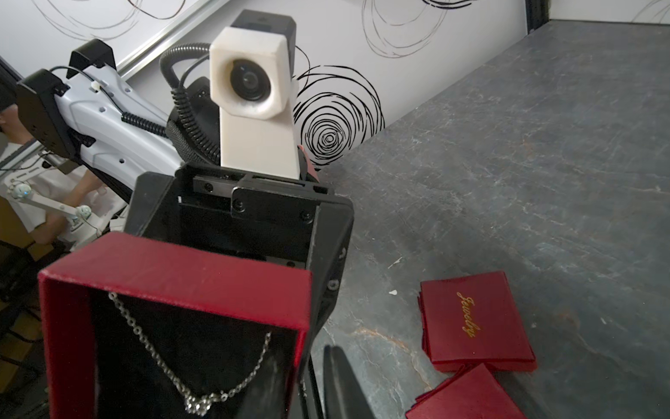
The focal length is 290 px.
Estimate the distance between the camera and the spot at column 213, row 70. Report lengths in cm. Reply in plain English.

Roughly 12.3 cm.

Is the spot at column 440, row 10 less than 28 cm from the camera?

no

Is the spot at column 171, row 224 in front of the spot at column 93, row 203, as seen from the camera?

yes

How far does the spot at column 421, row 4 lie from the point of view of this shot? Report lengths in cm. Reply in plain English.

63.9 cm, roughly.

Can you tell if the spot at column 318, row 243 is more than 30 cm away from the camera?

no

